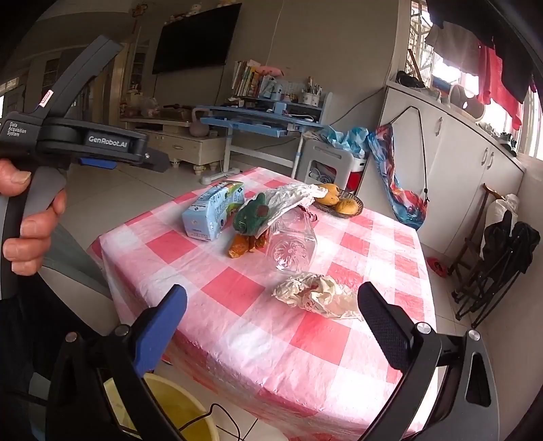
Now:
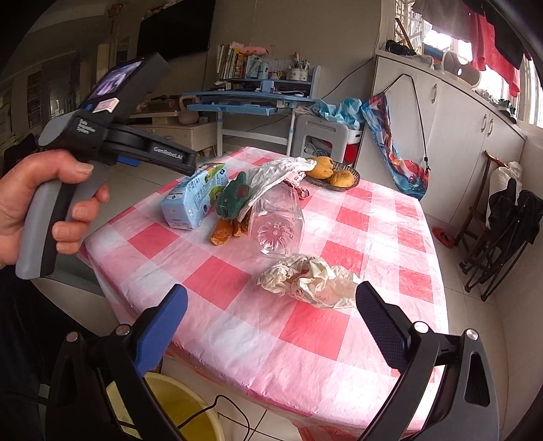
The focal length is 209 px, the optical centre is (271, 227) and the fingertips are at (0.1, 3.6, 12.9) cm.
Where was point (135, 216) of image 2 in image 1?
[153, 222]
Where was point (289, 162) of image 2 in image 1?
[304, 188]
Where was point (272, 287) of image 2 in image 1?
[286, 298]
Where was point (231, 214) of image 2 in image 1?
[250, 230]
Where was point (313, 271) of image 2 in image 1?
[323, 286]
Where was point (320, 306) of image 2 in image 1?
[329, 316]
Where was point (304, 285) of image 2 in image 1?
[315, 298]
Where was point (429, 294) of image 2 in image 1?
[421, 314]
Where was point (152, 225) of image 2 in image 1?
[169, 232]
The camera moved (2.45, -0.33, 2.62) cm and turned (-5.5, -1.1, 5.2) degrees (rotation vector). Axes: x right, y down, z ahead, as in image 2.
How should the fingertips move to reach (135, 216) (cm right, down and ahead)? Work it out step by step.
Match in image 1: (153, 222)
Lens distortion: too large to triangulate
Depth by eye ≈ 27.5 cm
Right of the camera ≈ -21.1 cm
Down from the camera ≈ -1.7 cm
Offset = (right, down, depth) - fingertips = (-21.1, -1.7, 27.5) - (0.1, 3.6, 12.9) = (-21.2, -5.3, 14.6) cm
Between the fingers? no
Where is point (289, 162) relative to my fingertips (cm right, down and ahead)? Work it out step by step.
Match in image 1: (304, 188)
Lens distortion: small
With the camera's turn undone = (304, 188) rotated by (5.5, 1.1, -5.2) degrees = (304, 164)
Shift in x = 304 - 289 = 15 px
Pixels from centre = 304 - 271 = 33 px
Depth = (focal length · move right - pixels from centre · move ahead) / shift = (209 · 2.45 - 33 · 2.62) / 15 = (512.05 - 86.46) / 15 = 425.59 / 15 = 28.4 cm
Right of the camera ≈ 2.5 cm
Down from the camera ≈ -9.2 cm
Offset = (right, down, depth) - fingertips = (2.5, -9.2, 28.4) - (0.1, 3.6, 12.9) = (2.4, -12.8, 15.5) cm
Between the fingers? no
